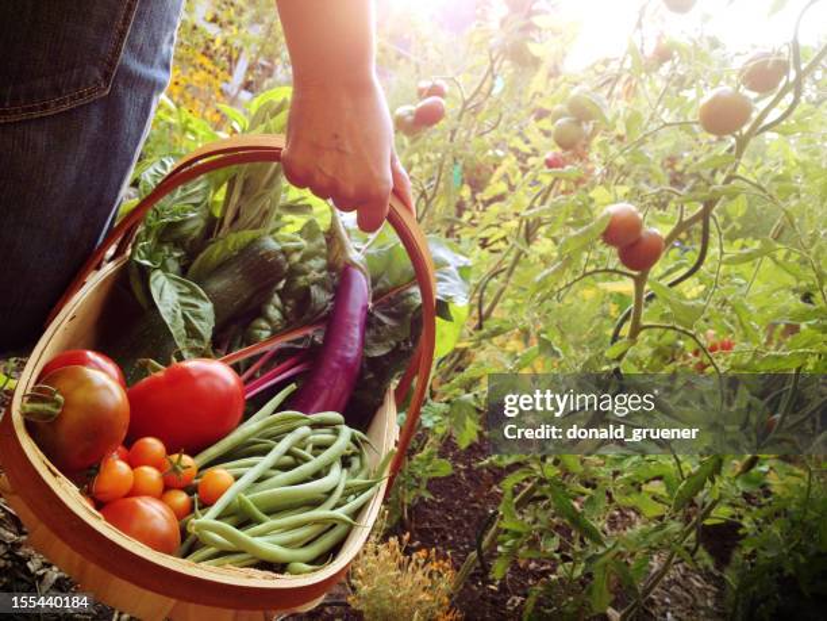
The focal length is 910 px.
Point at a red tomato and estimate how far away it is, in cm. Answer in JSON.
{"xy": [187, 405], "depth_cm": 73.0}
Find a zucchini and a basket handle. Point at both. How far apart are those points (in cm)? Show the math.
Zucchini: pixel (224, 298), depth ≈ 88.4 cm
Basket handle: pixel (273, 153), depth ≈ 72.0 cm
Gap in the image plane ≈ 13.4 cm
Depth gap = 88.4 − 72.0 = 16.4 cm
Total distance = √(gap in the image plane² + depth gap²) = √(13.4² + 16.4²) = 21.2 cm
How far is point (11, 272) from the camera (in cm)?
69.3
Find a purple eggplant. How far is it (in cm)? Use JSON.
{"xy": [338, 348], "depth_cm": 90.1}
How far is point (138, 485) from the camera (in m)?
0.67
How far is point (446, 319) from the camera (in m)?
0.94
